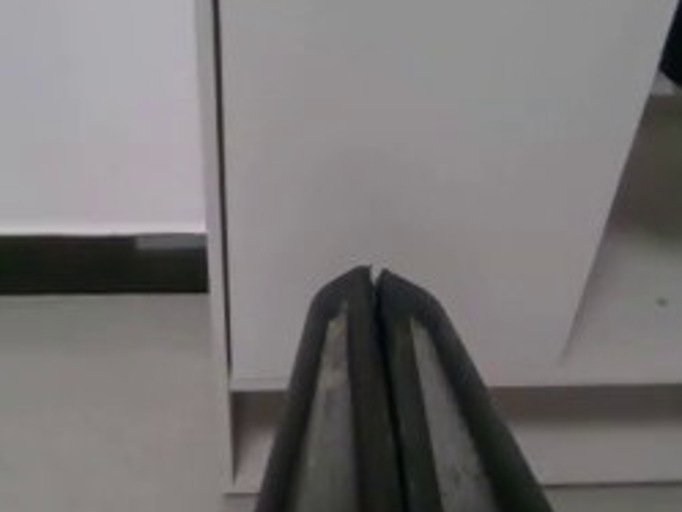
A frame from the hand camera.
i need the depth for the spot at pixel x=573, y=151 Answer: 56.7cm
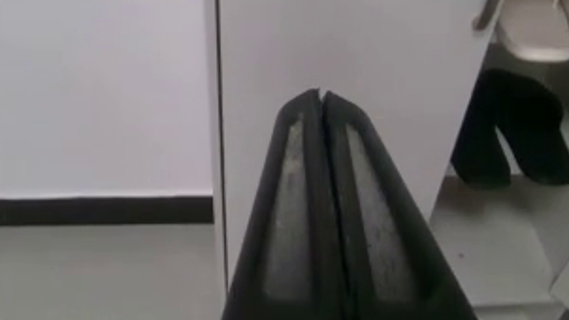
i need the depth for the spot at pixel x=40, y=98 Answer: 94.0cm
